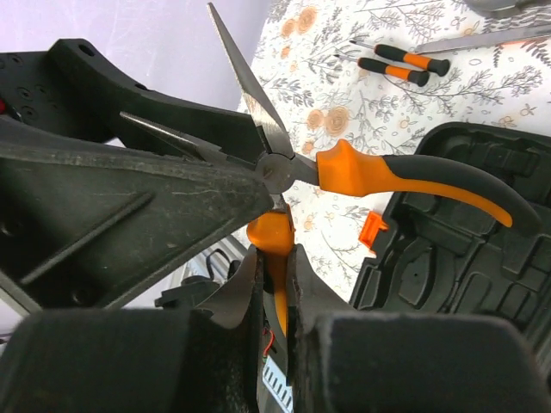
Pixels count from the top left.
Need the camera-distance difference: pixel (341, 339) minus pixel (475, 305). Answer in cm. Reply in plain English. I'd say -24.9 cm.
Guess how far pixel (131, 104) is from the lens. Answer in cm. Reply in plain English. It's roughly 16.2 cm from the lens.
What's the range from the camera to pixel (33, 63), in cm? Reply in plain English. Around 15.1 cm.
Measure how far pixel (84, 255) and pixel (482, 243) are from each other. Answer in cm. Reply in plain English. Looks like 28.8 cm.
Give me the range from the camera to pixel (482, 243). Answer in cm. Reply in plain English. Depth: 27.9 cm.
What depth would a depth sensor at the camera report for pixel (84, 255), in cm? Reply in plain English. Close to 11.1 cm.
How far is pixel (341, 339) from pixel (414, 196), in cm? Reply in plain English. Around 30.3 cm, point to point.
